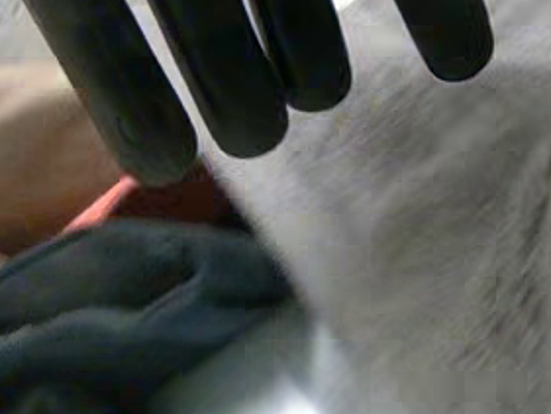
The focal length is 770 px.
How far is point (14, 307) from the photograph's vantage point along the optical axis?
0.201 metres

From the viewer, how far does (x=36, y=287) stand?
0.199 metres

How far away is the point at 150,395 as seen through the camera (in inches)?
9.11

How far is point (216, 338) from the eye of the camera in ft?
0.668

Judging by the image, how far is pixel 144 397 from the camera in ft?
0.756

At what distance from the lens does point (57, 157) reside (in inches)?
10.49

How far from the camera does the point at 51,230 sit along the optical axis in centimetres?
28.2

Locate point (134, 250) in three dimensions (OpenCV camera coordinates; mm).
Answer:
(-33, 10, 189)

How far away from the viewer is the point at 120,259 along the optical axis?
19.2 cm

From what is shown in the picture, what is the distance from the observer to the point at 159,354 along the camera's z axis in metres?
0.200

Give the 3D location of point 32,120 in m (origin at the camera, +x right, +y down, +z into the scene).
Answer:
(-0.078, -0.028, 0.260)

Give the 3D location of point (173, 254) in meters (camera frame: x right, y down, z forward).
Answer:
(-0.023, 0.011, 0.184)
